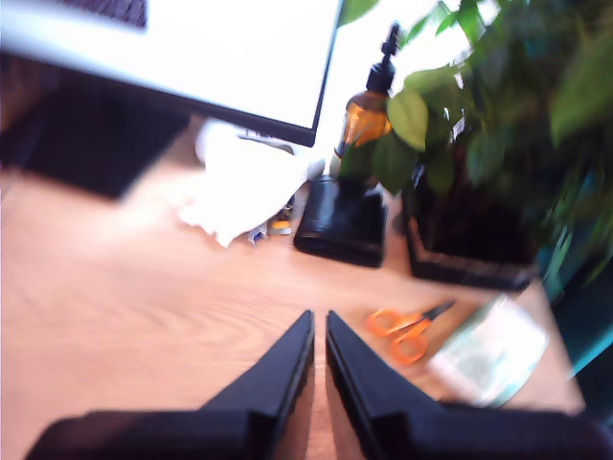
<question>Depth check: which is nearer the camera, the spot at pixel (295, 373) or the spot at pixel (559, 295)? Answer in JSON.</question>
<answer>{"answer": "spot at pixel (295, 373)"}</answer>
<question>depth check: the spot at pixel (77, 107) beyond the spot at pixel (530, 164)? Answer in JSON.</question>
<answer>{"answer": true}</answer>
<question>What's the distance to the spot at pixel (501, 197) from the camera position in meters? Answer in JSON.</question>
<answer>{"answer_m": 0.393}</answer>
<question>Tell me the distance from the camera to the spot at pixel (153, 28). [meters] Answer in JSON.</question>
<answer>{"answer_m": 0.366}</answer>
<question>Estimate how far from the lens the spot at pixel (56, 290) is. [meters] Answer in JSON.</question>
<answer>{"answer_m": 0.385}</answer>
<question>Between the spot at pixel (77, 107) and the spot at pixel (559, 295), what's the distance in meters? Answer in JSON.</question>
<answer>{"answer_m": 0.709}</answer>
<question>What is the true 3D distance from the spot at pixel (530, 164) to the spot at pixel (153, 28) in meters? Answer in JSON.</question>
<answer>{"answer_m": 0.336}</answer>
